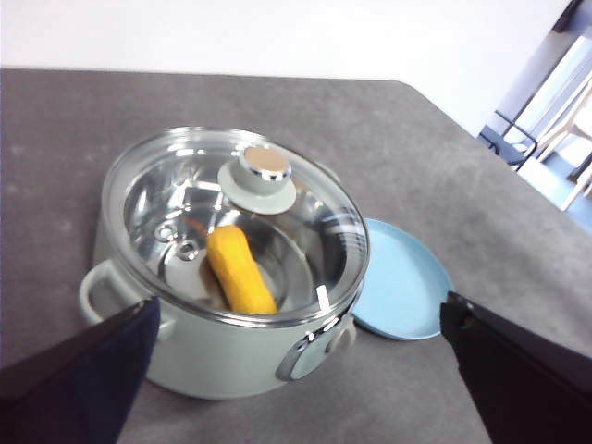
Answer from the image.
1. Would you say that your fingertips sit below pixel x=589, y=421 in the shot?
Nope.
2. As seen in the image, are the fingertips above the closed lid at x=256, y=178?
Nope.
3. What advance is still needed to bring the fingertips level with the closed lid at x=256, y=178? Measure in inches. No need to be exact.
8 inches.
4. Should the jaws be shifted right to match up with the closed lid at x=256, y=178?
Nope.
